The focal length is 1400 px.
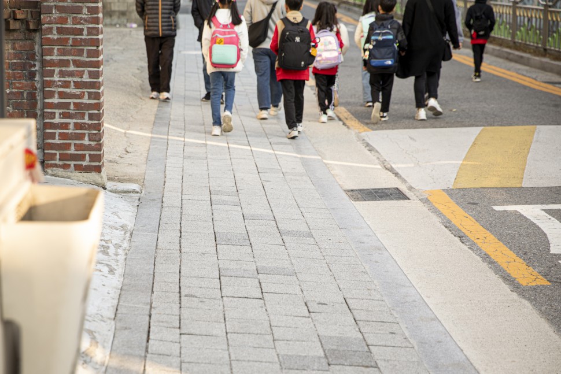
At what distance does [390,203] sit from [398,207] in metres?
0.28

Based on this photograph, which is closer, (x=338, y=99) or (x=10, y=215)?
(x=10, y=215)

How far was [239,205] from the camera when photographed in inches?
456

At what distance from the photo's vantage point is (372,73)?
61.2ft

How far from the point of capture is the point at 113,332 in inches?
275

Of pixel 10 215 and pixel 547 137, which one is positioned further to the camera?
pixel 547 137

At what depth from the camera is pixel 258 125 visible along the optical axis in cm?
1809

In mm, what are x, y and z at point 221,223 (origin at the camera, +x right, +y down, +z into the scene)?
(-446, 282, 10639)

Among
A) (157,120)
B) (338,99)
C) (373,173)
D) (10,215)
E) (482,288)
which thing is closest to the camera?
(10,215)

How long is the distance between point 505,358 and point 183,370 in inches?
70.8

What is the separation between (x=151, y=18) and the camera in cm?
1998

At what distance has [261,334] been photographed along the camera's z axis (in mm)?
7285

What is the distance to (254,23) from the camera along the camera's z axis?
18613 mm

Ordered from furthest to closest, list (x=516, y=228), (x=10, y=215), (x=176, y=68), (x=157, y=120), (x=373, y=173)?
1. (x=176, y=68)
2. (x=157, y=120)
3. (x=373, y=173)
4. (x=516, y=228)
5. (x=10, y=215)

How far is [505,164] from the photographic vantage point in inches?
588

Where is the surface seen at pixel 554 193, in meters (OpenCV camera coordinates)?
(2.57, 0.06, 13.09)

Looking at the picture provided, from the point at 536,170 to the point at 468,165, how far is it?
836 mm

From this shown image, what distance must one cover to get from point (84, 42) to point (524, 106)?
1129 cm

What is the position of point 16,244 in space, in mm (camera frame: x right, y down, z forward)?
(-739, 162, 3916)

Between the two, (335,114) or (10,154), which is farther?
(335,114)

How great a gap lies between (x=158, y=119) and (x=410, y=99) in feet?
20.7

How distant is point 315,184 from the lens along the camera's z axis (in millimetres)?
13425

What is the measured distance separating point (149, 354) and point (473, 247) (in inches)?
176
